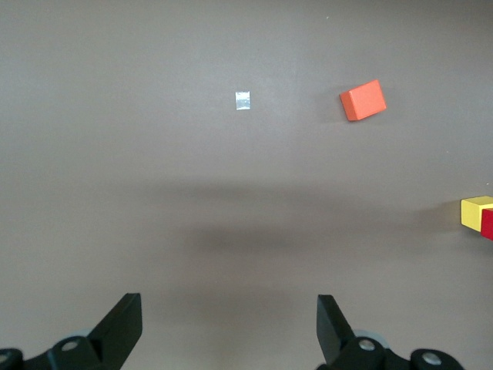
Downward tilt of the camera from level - 80°
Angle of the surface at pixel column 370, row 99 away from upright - 88°
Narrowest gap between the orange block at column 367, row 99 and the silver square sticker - 15 centimetres
